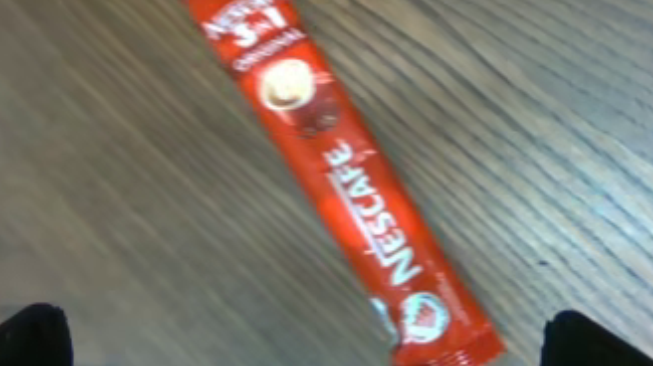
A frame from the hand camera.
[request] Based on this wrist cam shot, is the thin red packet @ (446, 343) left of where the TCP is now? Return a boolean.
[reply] False
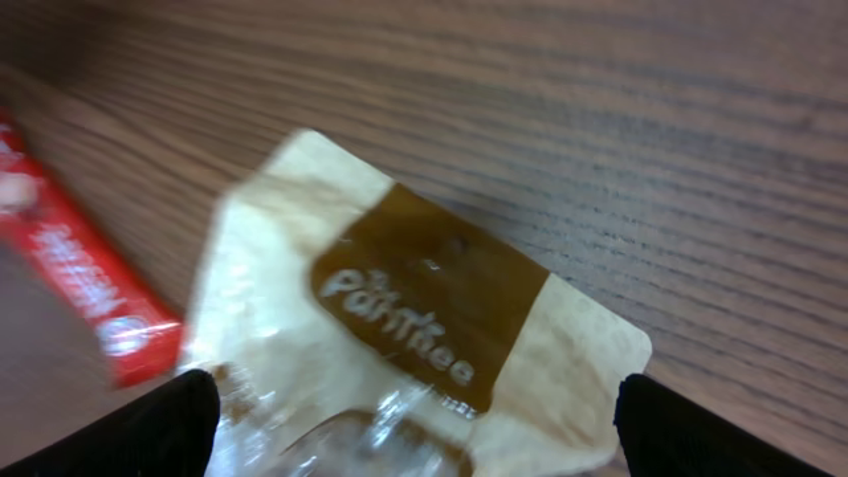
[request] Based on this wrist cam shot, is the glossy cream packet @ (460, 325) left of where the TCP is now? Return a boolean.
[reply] False
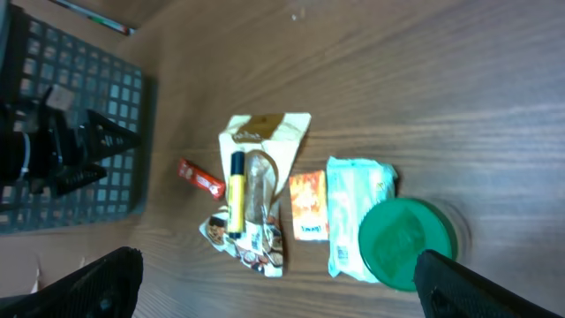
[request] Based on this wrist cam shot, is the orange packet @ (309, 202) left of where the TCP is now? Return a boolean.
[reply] False
